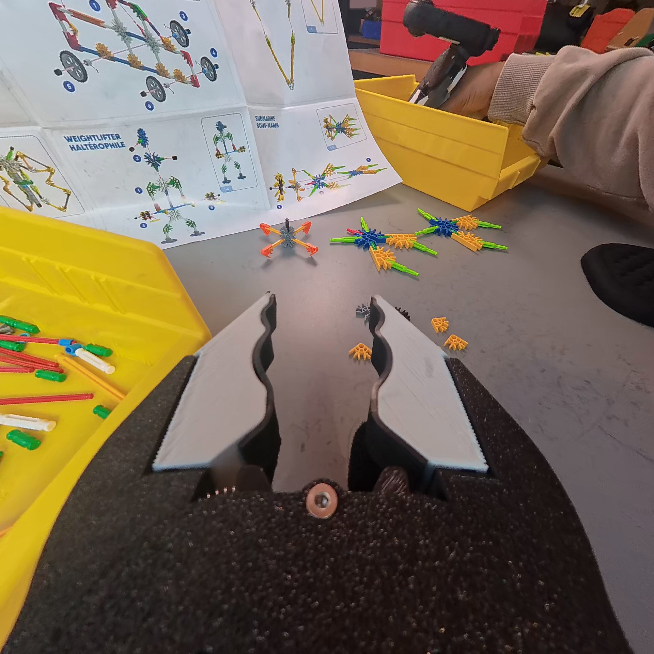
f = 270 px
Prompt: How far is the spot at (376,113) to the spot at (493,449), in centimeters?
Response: 48.1 cm.

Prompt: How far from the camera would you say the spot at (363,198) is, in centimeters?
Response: 40.2 cm.

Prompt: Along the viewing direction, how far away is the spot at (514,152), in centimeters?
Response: 45.9 cm.

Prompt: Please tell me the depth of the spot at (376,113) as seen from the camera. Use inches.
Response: 15.8 in.

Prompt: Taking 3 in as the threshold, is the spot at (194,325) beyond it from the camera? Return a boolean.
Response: True

